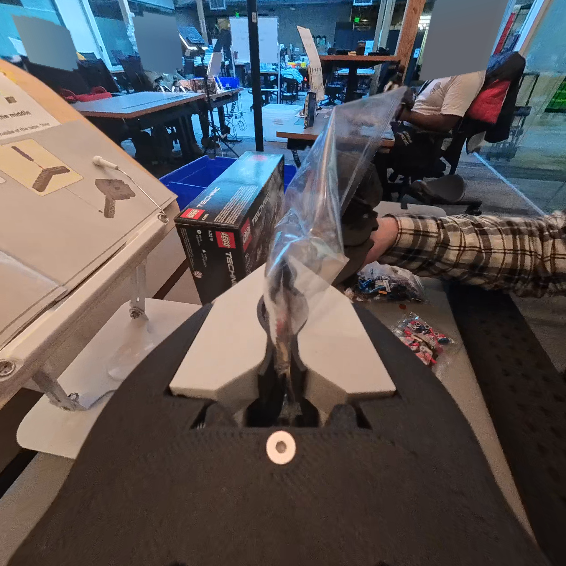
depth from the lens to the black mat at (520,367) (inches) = 12
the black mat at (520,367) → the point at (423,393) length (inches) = 15
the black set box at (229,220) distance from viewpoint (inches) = 10
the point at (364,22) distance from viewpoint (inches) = 194
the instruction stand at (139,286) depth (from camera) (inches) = 13
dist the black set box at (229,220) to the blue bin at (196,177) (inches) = 21
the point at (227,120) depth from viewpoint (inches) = 150
